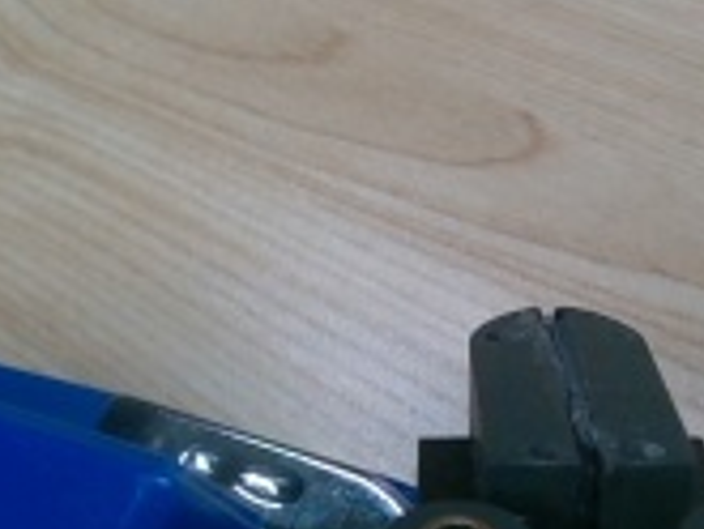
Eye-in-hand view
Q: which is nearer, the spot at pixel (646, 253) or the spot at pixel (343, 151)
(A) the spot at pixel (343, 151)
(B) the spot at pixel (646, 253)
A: B
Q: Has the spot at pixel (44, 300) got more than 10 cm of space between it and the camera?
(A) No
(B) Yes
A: B
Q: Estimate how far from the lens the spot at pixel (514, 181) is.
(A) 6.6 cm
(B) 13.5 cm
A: B
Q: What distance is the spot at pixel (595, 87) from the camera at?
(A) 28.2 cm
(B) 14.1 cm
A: B
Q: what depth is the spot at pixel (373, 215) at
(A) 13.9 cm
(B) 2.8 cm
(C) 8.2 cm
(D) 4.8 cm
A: A
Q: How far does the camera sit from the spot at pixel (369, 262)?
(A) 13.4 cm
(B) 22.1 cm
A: A
